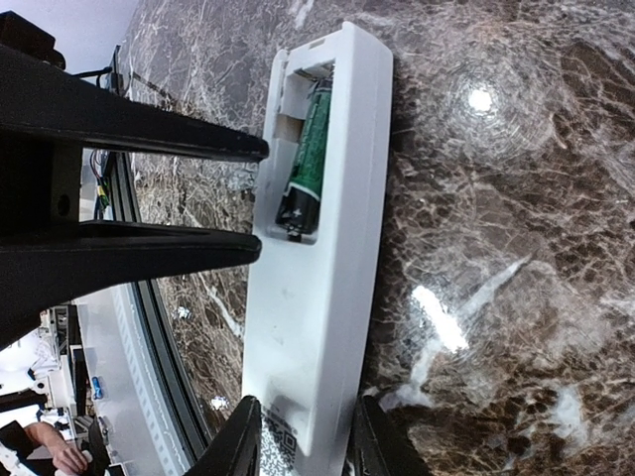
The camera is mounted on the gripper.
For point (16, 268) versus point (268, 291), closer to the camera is point (16, 268).
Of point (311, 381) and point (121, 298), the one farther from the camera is point (121, 298).
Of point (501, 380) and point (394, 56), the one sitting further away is point (394, 56).
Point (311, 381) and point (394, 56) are 9.7 cm apart.
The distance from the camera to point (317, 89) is 8.7 cm.
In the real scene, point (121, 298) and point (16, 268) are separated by 27.0 cm, point to point.
